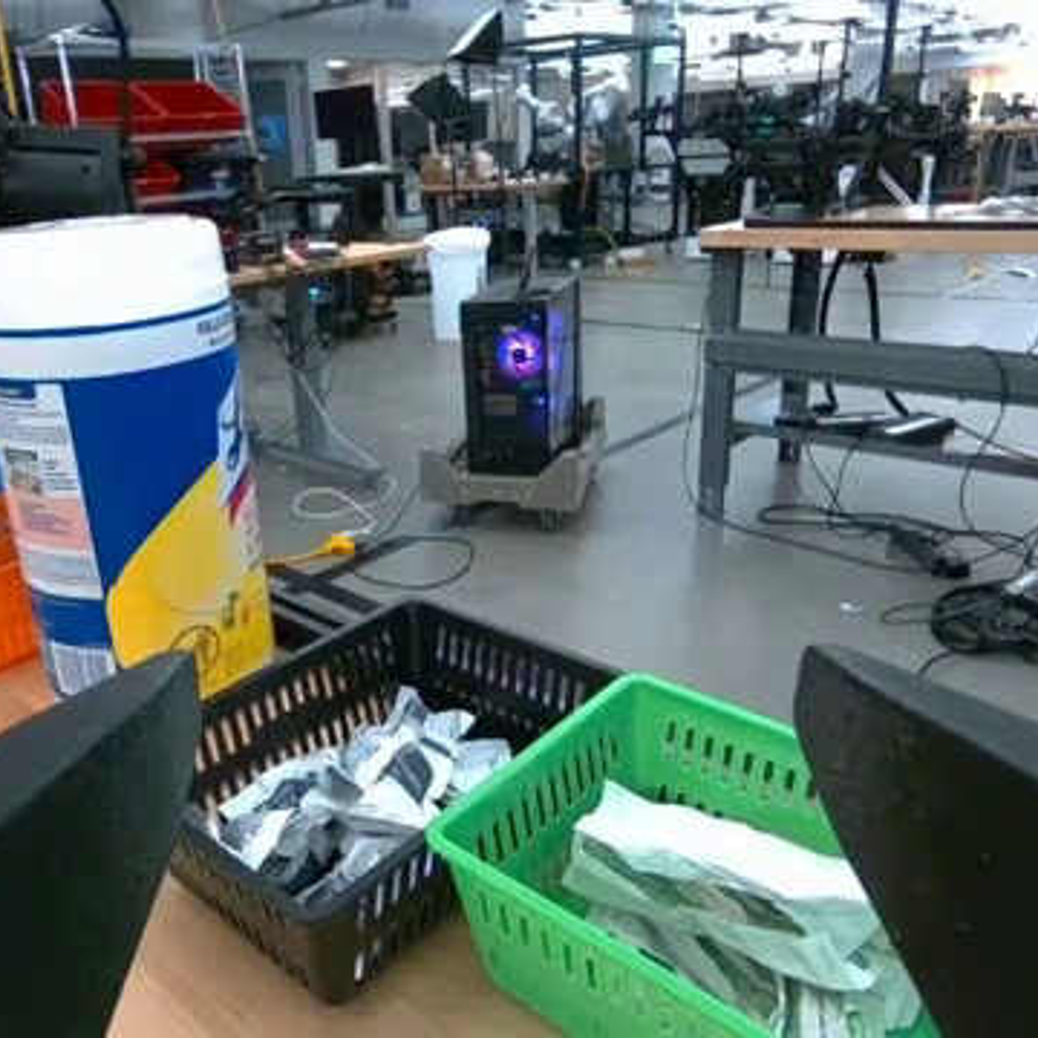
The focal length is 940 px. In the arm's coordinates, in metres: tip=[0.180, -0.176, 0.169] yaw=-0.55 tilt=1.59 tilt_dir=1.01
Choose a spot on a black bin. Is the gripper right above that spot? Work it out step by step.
Black bin: at (488, 673)
Going straight down, the gripper lands: below the picture
Error right in the picture ≈ 0.015 m
Error up in the picture ≈ 0.238 m
Picture right, in the arm's axes = (cos(yaw), sin(yaw)) = (cos(-0.55), sin(-0.55)) = (0.853, -0.523)
Picture up, in the arm's axes = (-sin(yaw), cos(yaw)) = (0.523, 0.853)
Move = error right * picture right + error up * picture up = 0.015 * (0.853, -0.523) + 0.238 * (0.523, 0.853) = (0.137, 0.195) m
Target = tip + move = (0.180, -0.176) + (0.137, 0.195) = (0.317, 0.019) m
Length of the move = sqrt(0.137^2 + 0.195^2) = 0.238 m
Lined up (within 0.02 m)? 0.238 >= 0.02, so no
